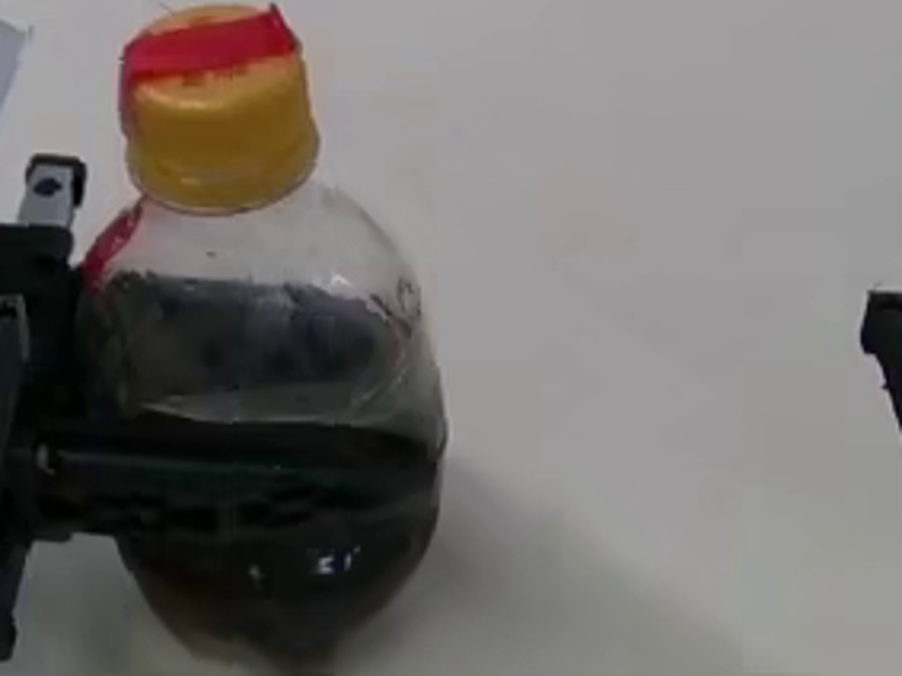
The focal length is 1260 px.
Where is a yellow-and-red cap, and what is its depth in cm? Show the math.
Pixel: (218, 106)
Edges: (202, 6), (231, 211)
Span in the image = √((231 - 202)² + (211 - 6)²) = 207 px
True span ≈ 3.4 cm
Depth = focal length · true span / span in the image = 1260 · 3.4 / 207 = 20.7 cm
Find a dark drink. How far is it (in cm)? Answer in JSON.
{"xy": [291, 588], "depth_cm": 23.9}
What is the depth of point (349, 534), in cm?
24.0
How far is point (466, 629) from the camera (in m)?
0.293
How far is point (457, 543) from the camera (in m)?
0.310
